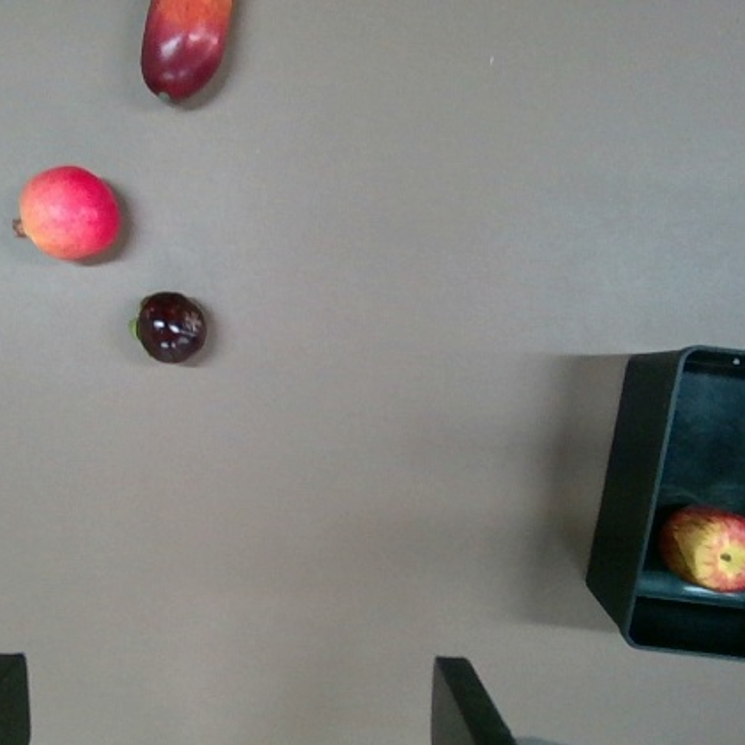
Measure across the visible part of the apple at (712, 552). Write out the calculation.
Actual span ≈ 6.8 cm
Endpoints: (701, 586), (726, 511)
Span in the image = √((726 - 701)² + (586 - 511)²) = 79 px
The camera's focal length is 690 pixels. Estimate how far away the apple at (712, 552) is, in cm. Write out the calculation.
Depth = focal length · actual span / span in the image = 690 · 6.8 / 79 = 59.4 cm
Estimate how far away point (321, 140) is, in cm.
59.1
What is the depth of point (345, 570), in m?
0.65
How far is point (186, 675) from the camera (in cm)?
67.3
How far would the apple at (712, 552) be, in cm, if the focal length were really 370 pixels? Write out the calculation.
Depth = focal length · actual span / span in the image = 370 · 6.8 / 79 = 31.8 cm
